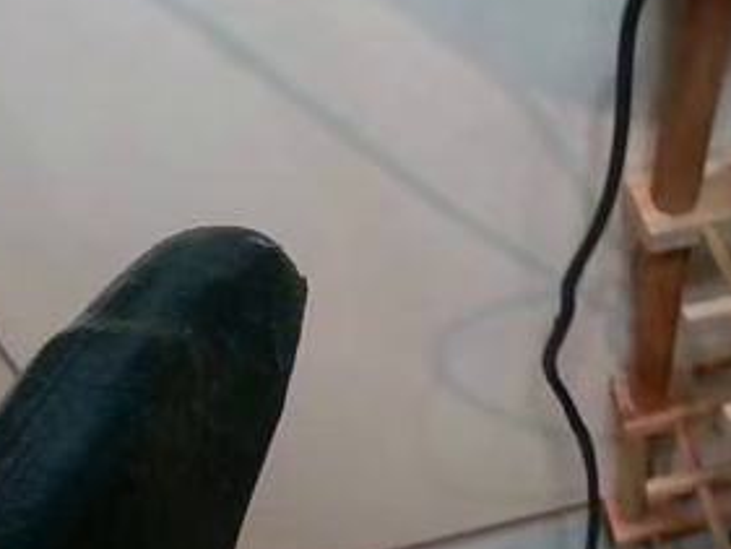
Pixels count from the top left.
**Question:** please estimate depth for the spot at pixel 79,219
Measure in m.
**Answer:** It's about 0.434 meters away.

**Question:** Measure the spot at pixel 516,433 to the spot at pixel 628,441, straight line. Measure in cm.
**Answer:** Around 6.9 centimeters.

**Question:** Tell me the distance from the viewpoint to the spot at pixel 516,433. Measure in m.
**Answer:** That's 0.642 meters.

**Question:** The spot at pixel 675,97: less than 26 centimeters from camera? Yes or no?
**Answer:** No.

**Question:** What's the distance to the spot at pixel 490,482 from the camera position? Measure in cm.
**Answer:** Around 69.2 centimeters.

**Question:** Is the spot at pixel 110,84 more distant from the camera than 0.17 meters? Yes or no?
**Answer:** Yes.

